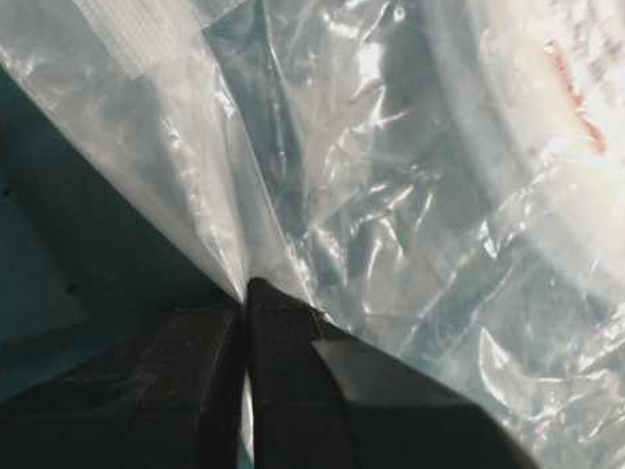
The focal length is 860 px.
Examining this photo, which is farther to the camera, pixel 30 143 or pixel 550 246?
pixel 550 246

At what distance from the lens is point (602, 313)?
0.194m

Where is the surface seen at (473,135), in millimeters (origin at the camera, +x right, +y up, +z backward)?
(33, 21, -180)

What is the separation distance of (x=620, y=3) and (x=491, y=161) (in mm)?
47

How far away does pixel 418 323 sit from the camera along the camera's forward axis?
0.573ft

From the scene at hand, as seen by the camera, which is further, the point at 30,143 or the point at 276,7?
the point at 276,7

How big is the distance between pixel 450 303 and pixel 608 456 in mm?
54

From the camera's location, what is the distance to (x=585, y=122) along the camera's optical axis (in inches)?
7.51

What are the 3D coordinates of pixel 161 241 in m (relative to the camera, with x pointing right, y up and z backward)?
(-0.027, -0.001, -0.153)

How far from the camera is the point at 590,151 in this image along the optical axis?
19.2 cm

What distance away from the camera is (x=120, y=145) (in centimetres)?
15.3

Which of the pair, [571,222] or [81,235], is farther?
[571,222]

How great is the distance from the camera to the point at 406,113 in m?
0.175

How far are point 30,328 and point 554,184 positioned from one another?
119mm

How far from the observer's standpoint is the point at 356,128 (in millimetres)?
171

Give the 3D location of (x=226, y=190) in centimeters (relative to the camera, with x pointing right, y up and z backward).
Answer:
(-1.6, 0.8, -16.0)

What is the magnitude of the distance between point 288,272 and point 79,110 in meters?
0.049

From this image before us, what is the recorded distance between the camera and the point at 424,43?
175 mm

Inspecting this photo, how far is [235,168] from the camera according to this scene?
162mm

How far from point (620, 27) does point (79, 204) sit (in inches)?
5.06
